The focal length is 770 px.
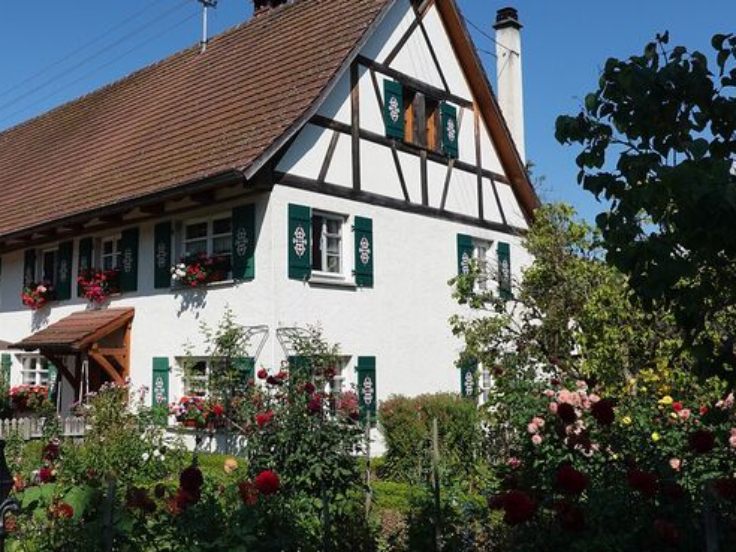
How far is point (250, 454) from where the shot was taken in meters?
7.59

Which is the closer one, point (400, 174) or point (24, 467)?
point (24, 467)

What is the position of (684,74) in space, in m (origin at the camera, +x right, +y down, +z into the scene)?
(1.39, -0.90, 3.59)

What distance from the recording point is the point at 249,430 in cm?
985

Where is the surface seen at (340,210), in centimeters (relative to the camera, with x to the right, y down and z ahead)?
(-49, -114, 1335)

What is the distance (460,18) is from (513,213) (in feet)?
15.2

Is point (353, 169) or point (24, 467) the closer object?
point (24, 467)

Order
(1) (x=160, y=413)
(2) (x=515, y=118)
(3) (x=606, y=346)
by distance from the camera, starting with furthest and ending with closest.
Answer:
(2) (x=515, y=118) → (1) (x=160, y=413) → (3) (x=606, y=346)

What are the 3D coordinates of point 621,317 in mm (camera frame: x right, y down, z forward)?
(2799, 459, 9038)

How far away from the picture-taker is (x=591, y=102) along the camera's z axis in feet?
12.3

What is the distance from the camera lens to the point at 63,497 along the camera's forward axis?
13.0 ft

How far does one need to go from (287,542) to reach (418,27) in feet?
43.8

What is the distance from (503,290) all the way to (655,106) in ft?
21.2

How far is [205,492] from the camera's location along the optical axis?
470cm

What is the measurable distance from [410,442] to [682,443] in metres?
6.45

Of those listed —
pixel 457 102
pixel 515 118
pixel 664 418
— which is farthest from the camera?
pixel 515 118

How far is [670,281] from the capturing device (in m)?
3.28

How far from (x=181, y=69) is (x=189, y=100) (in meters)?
2.77

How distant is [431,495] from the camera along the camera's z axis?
6466 millimetres

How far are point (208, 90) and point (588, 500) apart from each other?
13241mm

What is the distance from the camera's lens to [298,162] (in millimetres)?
12614

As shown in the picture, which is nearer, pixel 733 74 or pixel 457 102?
pixel 733 74

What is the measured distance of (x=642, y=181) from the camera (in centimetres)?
361
